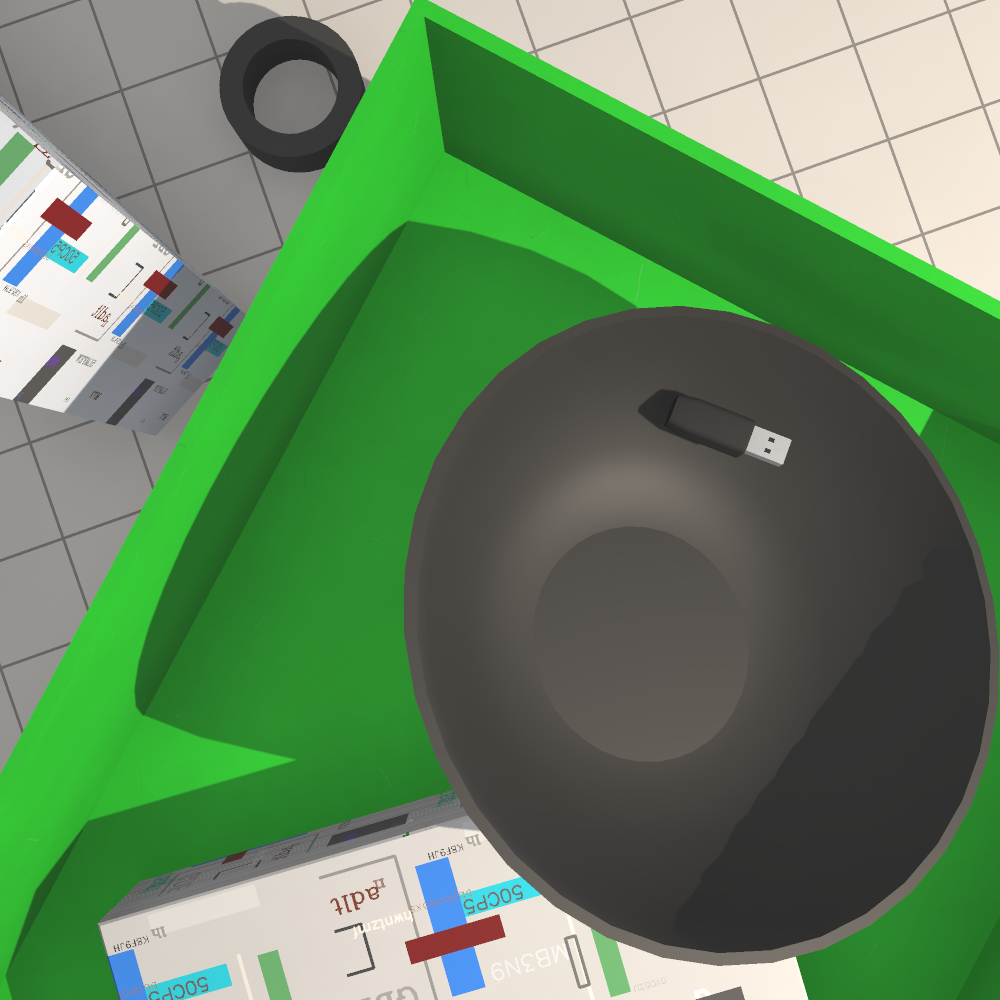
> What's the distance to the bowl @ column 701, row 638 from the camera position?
The z-distance from the camera to the bowl @ column 701, row 638 is 0.389 m.
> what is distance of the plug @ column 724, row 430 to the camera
The plug @ column 724, row 430 appears at a camera distance of 0.370 m.
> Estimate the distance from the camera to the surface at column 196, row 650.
The surface at column 196, row 650 appears at a camera distance of 0.433 m.
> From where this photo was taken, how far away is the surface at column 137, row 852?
The picture puts the surface at column 137, row 852 at a depth of 0.432 m.
